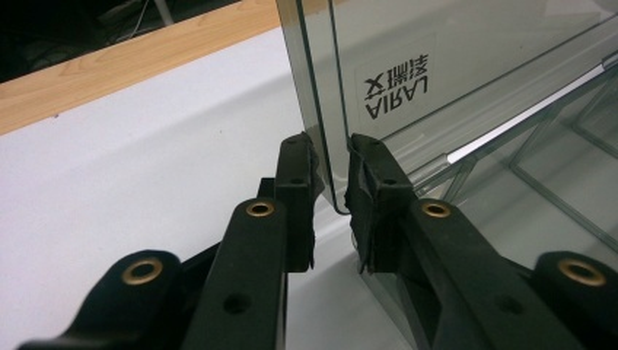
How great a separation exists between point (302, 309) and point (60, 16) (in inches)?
59.96

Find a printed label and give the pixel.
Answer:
[397, 91]

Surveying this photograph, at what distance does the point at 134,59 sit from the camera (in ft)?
0.872

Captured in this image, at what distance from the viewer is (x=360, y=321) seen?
12.2cm

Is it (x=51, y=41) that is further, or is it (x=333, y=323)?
(x=51, y=41)

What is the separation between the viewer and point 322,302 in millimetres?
127

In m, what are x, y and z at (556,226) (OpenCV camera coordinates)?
(0.109, 0.023, 0.139)

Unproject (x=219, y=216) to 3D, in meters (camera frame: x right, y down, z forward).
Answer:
(-0.043, 0.020, 0.152)

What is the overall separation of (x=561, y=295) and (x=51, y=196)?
0.211 meters

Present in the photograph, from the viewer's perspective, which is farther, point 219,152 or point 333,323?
point 219,152

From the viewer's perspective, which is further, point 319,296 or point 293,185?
point 319,296

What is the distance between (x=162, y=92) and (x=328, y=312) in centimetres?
17.2

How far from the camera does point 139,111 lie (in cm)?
19.9

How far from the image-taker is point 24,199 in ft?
0.540

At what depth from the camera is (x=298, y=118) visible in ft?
0.612

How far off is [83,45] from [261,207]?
159.9cm

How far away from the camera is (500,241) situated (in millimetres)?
136

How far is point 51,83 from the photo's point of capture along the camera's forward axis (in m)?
0.252
